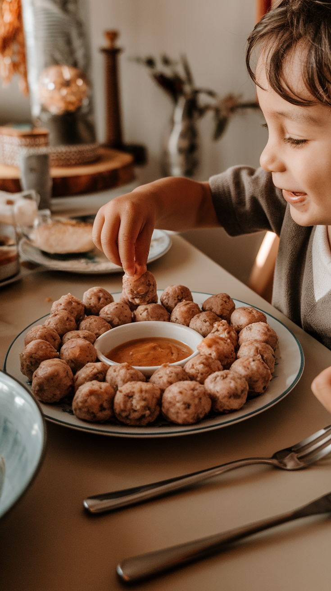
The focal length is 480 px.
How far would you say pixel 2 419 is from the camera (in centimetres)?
41

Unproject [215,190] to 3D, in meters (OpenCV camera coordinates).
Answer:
(0.11, -0.23, 1.03)

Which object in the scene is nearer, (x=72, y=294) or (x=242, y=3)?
(x=72, y=294)

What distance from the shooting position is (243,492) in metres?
0.43

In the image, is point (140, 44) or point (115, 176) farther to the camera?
point (140, 44)

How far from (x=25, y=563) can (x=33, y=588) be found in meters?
0.02

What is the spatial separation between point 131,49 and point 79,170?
115 cm

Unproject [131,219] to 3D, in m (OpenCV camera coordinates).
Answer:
(-0.05, -0.12, 0.74)

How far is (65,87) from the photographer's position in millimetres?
1781

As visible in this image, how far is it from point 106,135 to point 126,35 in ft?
1.76

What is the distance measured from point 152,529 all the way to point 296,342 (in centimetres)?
33

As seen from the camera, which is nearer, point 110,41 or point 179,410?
point 179,410

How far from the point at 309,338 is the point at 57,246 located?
56 centimetres

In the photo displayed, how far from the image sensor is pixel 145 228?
2.60ft

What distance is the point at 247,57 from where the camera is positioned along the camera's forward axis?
0.70 m

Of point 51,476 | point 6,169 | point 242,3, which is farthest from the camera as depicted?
point 242,3

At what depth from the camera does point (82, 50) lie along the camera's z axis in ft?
6.02

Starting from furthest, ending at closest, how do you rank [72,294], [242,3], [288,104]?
[242,3]
[72,294]
[288,104]

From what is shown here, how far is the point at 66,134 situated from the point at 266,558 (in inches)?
68.6

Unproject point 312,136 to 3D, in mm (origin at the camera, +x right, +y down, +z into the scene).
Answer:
(180, -194, 583)

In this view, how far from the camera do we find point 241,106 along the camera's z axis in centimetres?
210

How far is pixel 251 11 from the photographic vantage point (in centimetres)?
198

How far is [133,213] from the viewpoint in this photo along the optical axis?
754mm
